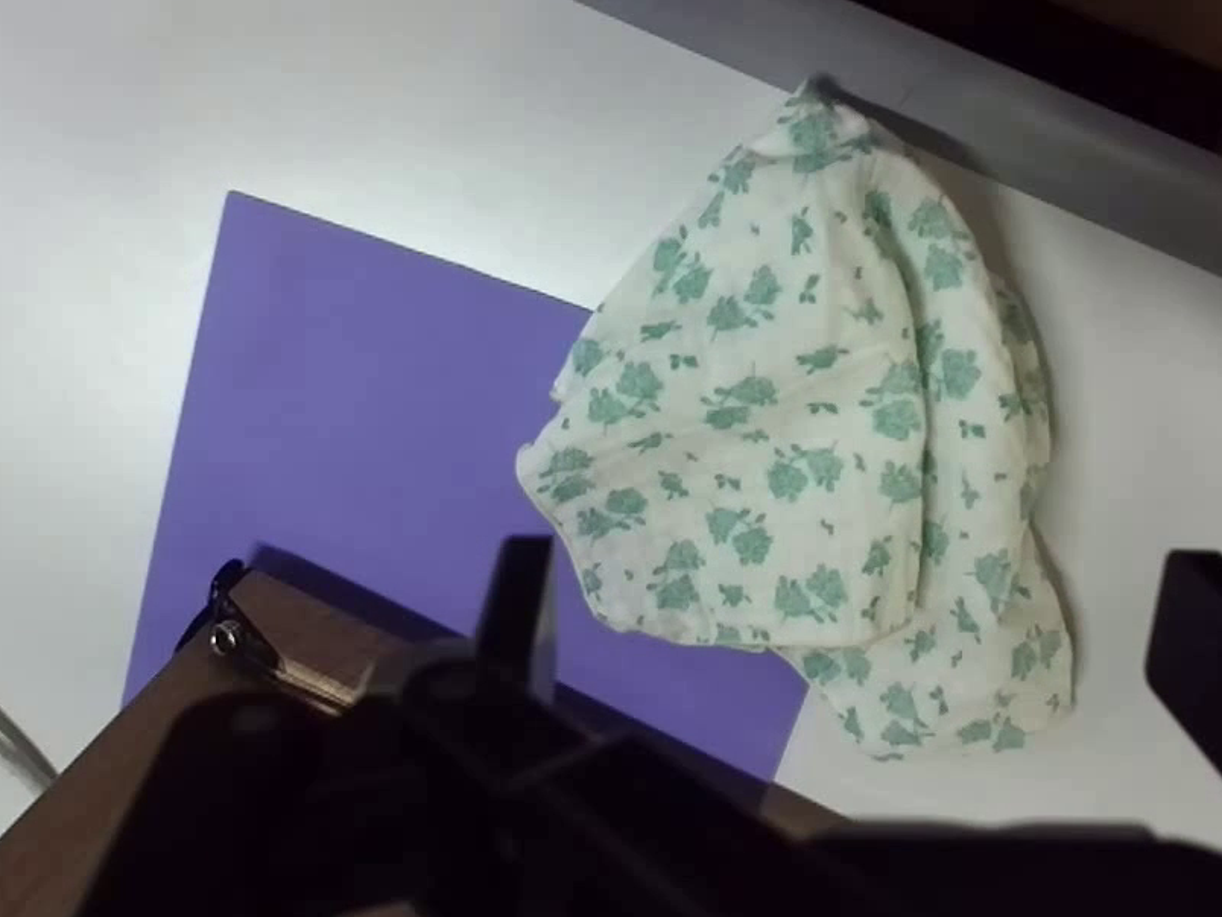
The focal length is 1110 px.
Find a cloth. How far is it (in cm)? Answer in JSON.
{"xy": [768, 434], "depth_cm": 36.7}
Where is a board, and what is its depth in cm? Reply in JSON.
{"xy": [52, 844], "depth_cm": 34.0}
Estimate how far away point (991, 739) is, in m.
0.396
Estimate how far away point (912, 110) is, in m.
0.369
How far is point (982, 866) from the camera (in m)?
0.093
